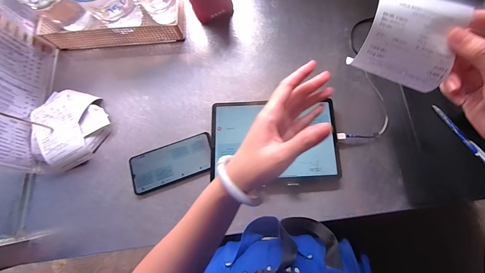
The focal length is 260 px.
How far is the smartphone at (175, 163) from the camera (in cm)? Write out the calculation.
Edge pixels: (131, 177), (211, 150)
Real size across the line of sight: about 17.1 cm
Size in the image = sqrt((211 - 131)^2 + (177 - 150)^2) = 84 px
Depth = focal length * real size / size in the image = 260 * 17.1 / 84 = 52.9 cm
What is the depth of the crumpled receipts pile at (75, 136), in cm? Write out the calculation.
Edge pixels: (67, 89), (67, 171)
Real size across the line of sight: about 16.8 cm
Size in the image = 171 - 89 = 82 px
Depth = focal length * real size / size in the image = 260 * 16.8 / 82 = 53.3 cm
